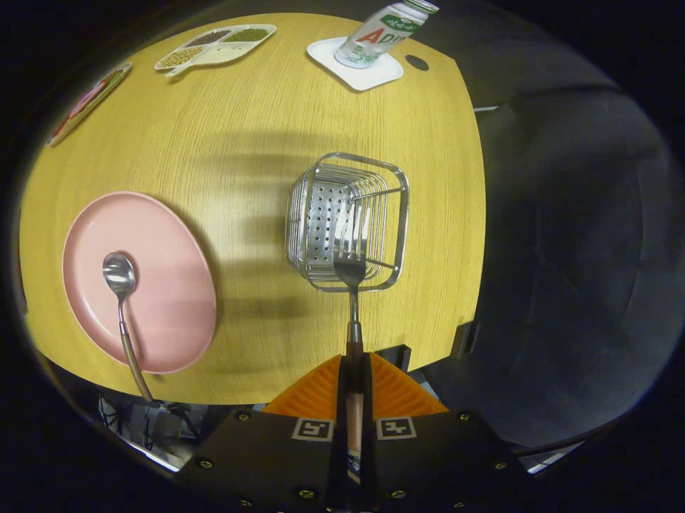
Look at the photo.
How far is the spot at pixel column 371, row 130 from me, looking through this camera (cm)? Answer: About 25.9cm.
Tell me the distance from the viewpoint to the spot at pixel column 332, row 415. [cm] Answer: About 7.2cm.
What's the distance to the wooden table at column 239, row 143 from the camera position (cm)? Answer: About 20.2cm.
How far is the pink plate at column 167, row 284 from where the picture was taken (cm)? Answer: About 18.2cm.
